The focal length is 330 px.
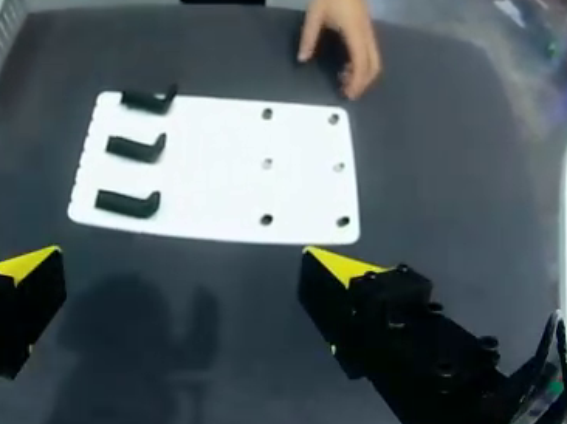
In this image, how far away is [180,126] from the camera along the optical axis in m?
0.330

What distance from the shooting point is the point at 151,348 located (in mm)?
270

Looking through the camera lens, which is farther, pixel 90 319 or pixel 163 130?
pixel 163 130

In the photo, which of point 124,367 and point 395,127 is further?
point 395,127

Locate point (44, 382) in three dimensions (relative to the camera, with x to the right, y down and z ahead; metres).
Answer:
(-0.212, 0.190, 0.231)

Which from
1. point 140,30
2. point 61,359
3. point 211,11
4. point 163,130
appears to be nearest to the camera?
point 61,359

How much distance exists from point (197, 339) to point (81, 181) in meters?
0.197

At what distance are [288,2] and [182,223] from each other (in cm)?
150.0

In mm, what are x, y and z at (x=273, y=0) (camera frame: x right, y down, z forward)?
(0, -1016, 1368)

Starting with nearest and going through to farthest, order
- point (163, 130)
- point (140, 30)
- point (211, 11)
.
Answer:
point (163, 130) → point (140, 30) → point (211, 11)

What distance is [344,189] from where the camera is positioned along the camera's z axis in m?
0.350

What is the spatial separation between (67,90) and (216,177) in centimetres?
21.9

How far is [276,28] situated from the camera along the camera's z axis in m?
0.410

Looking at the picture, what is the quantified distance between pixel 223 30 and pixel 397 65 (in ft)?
0.858

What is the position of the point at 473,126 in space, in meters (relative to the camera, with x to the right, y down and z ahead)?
(0.303, -0.109, 0.438)

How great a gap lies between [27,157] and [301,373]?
1.222 ft

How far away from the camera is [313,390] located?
0.294 m

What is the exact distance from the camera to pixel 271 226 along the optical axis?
1.061 ft

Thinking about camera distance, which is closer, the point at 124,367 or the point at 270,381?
the point at 124,367

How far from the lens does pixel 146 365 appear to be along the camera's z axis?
26.5 centimetres

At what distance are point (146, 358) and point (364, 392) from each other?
220 mm

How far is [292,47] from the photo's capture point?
1.323 ft

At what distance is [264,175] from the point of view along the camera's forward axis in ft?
1.101
